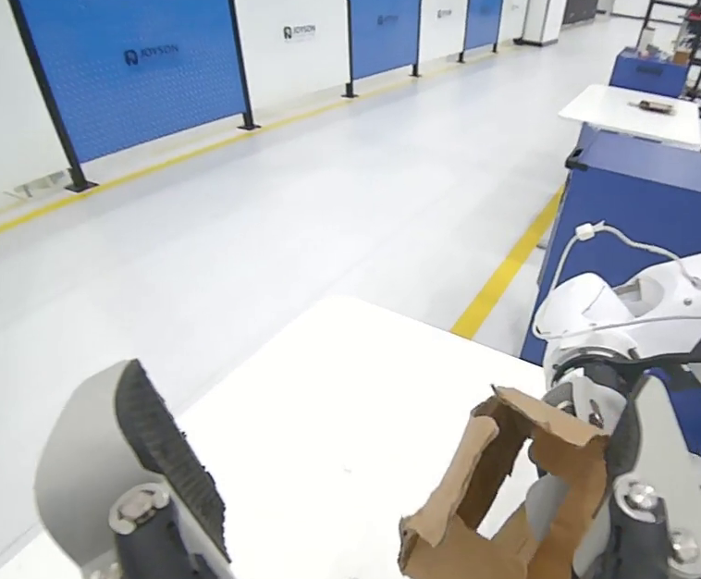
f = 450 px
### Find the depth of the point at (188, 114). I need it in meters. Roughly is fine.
Roughly 3.27 meters.

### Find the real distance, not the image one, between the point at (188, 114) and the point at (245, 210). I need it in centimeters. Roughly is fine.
Roughly 111 centimeters.

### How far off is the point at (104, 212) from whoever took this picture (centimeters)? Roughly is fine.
Roughly 259 centimeters.

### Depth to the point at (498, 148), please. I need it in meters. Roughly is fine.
Roughly 3.39 meters.

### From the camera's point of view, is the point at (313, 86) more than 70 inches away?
Yes.

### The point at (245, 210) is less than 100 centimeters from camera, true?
No.

